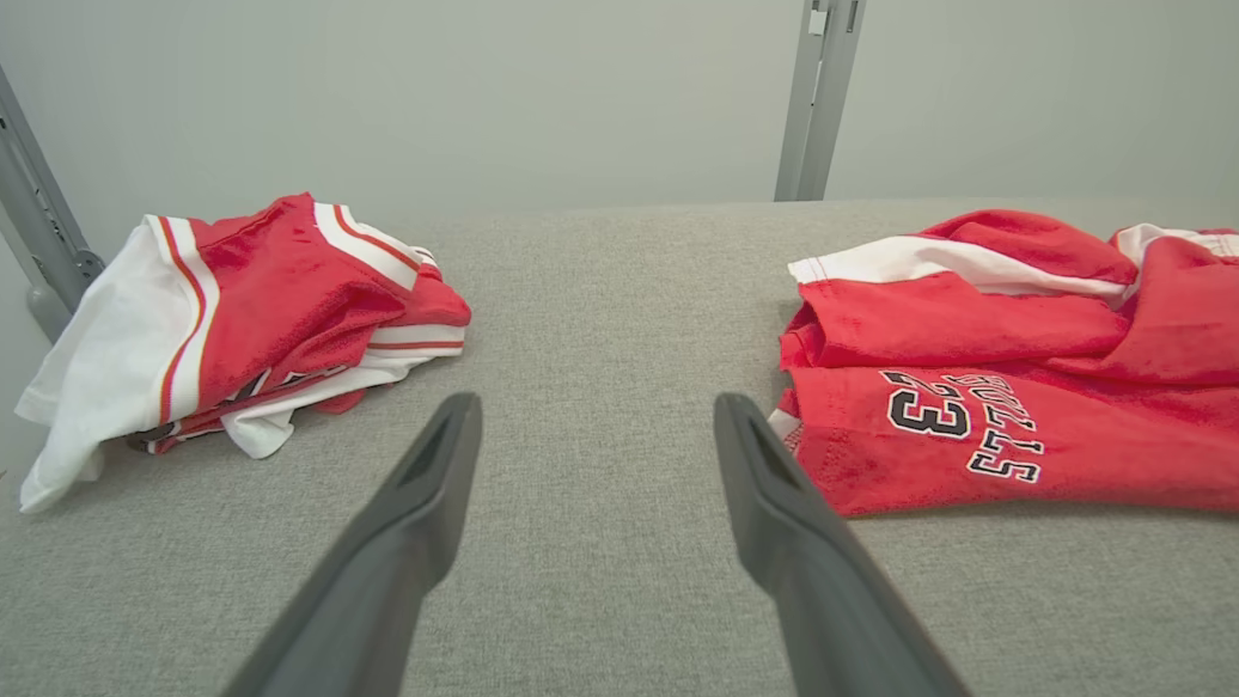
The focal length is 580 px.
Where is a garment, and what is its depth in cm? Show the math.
Pixel: (273, 310)
Edges: (36, 376), (440, 279)
Size in pixels = sqrt((440 - 36)^2 + (376 - 279)^2) = 415 px
Physical size ≈ 19.8 cm
Depth = focal length * physical size / size in pixels = 580 * 19.8 / 415 = 27.7 cm
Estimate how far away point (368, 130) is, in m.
0.734
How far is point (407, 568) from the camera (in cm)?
7.3
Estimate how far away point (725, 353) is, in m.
0.306
